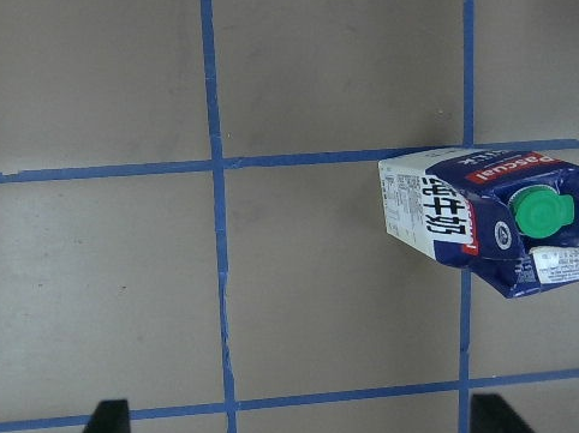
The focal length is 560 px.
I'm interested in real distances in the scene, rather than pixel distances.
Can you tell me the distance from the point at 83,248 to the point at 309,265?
0.695 ft

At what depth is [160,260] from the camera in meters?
0.515

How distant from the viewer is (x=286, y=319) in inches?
21.38

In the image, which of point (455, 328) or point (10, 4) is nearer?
point (10, 4)

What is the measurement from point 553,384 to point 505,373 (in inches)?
2.20

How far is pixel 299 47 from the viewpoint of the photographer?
49.7cm

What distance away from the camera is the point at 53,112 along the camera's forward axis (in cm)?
47.7

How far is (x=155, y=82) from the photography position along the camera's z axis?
0.485 metres

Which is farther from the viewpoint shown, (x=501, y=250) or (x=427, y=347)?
(x=427, y=347)

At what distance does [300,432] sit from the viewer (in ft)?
1.862

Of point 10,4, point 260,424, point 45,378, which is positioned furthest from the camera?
point 260,424

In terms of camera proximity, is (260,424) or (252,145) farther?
(260,424)

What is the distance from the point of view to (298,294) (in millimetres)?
540

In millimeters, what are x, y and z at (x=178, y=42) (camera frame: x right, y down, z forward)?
(-98, -154, 481)

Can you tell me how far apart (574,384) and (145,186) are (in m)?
0.486

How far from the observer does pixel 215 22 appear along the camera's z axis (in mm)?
482

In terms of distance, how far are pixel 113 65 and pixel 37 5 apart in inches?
3.12

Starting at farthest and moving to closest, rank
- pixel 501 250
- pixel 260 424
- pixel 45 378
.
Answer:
pixel 260 424, pixel 45 378, pixel 501 250

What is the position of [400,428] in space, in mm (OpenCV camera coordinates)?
(114, 218, 582)

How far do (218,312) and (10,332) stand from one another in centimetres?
19.4

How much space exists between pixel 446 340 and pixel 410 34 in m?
0.301

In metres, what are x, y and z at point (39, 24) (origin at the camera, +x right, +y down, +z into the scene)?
(-0.215, -0.165, 0.462)

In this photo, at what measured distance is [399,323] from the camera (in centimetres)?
56.1
